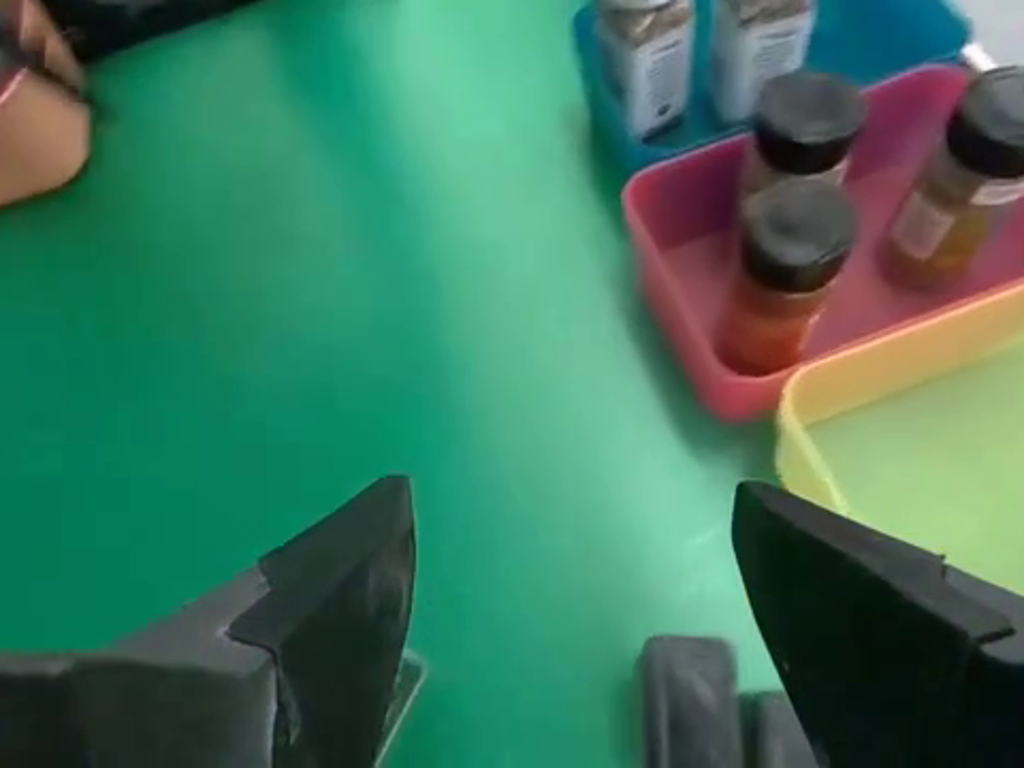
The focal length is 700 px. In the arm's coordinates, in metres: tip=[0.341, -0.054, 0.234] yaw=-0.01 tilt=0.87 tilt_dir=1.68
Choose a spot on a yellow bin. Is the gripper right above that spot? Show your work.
Yellow bin: pixel (986, 429)
Spot straight below the gripper: (613, 676)
Offset right in the picture ≈ 0.187 m
Offset up in the picture ≈ 0.107 m
Picture right, in the arm's axes = (cos(yaw), sin(yaw)) = (cos(-0.01), sin(-0.01)) = (1.000, -0.010)
Picture up, in the arm's axes = (-sin(yaw), cos(yaw)) = (0.010, 1.000)
Move = offset right · picture right + offset up · picture up = 0.187 · (1.000, -0.010) + 0.107 · (0.010, 1.000) = (0.188, 0.105) m
Target = tip + move = (0.341, -0.054) + (0.188, 0.105) = (0.529, 0.051) m
Length of the move = √(0.188² + 0.105²) = 0.215 m
Lined up (within 0.02 m)? 0.215 ≥ 0.02, so no
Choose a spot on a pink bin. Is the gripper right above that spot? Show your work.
Pink bin: pixel (683, 193)
Spot straight below the gripper: (613, 676)
Offset right in the picture ≈ 0.053 m
Offset up in the picture ≈ 0.231 m
Picture right, in the arm's axes = (cos(yaw), sin(yaw)) = (cos(-0.01), sin(-0.01)) = (1.000, -0.010)
Picture up, in the arm's axes = (-sin(yaw), cos(yaw)) = (0.010, 1.000)
Move = offset right · picture right + offset up · picture up = 0.053 · (1.000, -0.010) + 0.231 · (0.010, 1.000) = (0.055, 0.230) m
Target = tip + move = (0.341, -0.054) + (0.055, 0.230) = (0.396, 0.176) m
Length of the move = √(0.055² + 0.230²) = 0.236 m
Lined up (within 0.02 m)? 0.236 ≥ 0.02, so no
